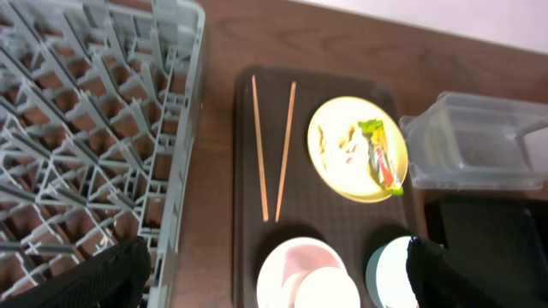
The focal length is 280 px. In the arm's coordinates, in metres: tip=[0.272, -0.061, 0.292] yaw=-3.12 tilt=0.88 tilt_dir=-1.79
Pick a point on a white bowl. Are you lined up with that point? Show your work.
White bowl: at (303, 255)
Going straight down, the gripper lands at: (209, 264)
Gap right in the picture ≈ 0.115 m
Gap up in the picture ≈ 0.012 m
Picture right, in the arm's axes = (cos(yaw), sin(yaw)) = (cos(-3.12), sin(-3.12)) = (-1.000, -0.022)
Picture up, in the arm's axes = (-sin(yaw), cos(yaw)) = (0.022, -1.000)
Move = gap right × picture right + gap up × picture up = 0.115 × (-1.000, -0.022) + 0.012 × (0.022, -1.000) = (-0.115, -0.015) m
Goal = tip + move = (0.272, -0.061) + (-0.115, -0.015) = (0.157, -0.076) m
Length of the move = √((-0.115)² + (-0.015)²) = 0.116 m
Lined up (within 0.02 m)? 0.116 ≥ 0.02, so no
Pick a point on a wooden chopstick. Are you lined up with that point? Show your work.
Wooden chopstick: at (294, 85)
Going straight down, the gripper lands at: (209, 264)
Gap right in the picture ≈ 0.116 m
Gap up in the picture ≈ 0.297 m
Picture right, in the arm's axes = (cos(yaw), sin(yaw)) = (cos(-3.12), sin(-3.12)) = (-1.000, -0.022)
Picture up, in the arm's axes = (-sin(yaw), cos(yaw)) = (0.022, -1.000)
Move = gap right × picture right + gap up × picture up = 0.116 × (-1.000, -0.022) + 0.297 × (0.022, -1.000) = (-0.109, -0.300) m
Goal = tip + move = (0.272, -0.061) + (-0.109, -0.300) = (0.163, -0.361) m
Length of the move = √((-0.109)² + (-0.300)²) = 0.319 m
Lined up (within 0.02 m)? 0.319 ≥ 0.02, so no
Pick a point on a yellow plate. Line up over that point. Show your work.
Yellow plate: at (347, 109)
Going straight down, the gripper lands at: (209, 264)
Gap right in the picture ≈ 0.215 m
Gap up in the picture ≈ 0.259 m
Picture right, in the arm's axes = (cos(yaw), sin(yaw)) = (cos(-3.12), sin(-3.12)) = (-1.000, -0.022)
Picture up, in the arm's axes = (-sin(yaw), cos(yaw)) = (0.022, -1.000)
Move = gap right × picture right + gap up × picture up = 0.215 × (-1.000, -0.022) + 0.259 × (0.022, -1.000) = (-0.209, -0.264) m
Goal = tip + move = (0.272, -0.061) + (-0.209, -0.264) = (0.063, -0.325) m
Length of the move = √((-0.209)² + (-0.264)²) = 0.337 m
Lined up before moving (within 0.02 m)? 0.337 ≥ 0.02, so no
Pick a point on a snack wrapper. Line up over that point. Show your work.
Snack wrapper: at (372, 127)
Going straight down, the gripper lands at: (209, 264)
Gap right in the picture ≈ 0.249 m
Gap up in the picture ≈ 0.221 m
Picture right, in the arm's axes = (cos(yaw), sin(yaw)) = (cos(-3.12), sin(-3.12)) = (-1.000, -0.022)
Picture up, in the arm's axes = (-sin(yaw), cos(yaw)) = (0.022, -1.000)
Move = gap right × picture right + gap up × picture up = 0.249 × (-1.000, -0.022) + 0.221 × (0.022, -1.000) = (-0.244, -0.226) m
Goal = tip + move = (0.272, -0.061) + (-0.244, -0.226) = (0.028, -0.287) m
Length of the move = √((-0.244)² + (-0.226)²) = 0.333 m
Lined up before moving (within 0.02 m)? 0.333 ≥ 0.02, so no
